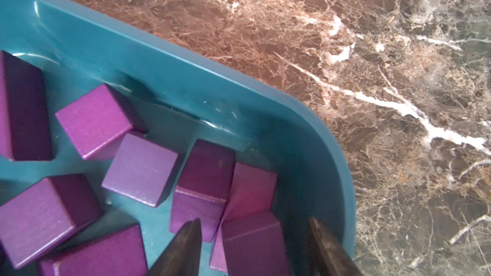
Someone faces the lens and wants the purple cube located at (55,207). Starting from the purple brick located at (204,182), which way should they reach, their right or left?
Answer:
right
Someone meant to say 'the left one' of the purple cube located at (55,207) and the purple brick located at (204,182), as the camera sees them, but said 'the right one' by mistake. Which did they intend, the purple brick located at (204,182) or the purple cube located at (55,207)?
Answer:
the purple cube
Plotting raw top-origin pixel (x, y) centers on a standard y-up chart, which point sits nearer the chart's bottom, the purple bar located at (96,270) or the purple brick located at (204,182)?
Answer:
the purple brick
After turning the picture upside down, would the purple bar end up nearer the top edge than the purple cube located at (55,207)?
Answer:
yes
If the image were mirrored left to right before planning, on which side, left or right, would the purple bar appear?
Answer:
right
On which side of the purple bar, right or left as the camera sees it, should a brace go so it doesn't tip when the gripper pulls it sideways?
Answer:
right
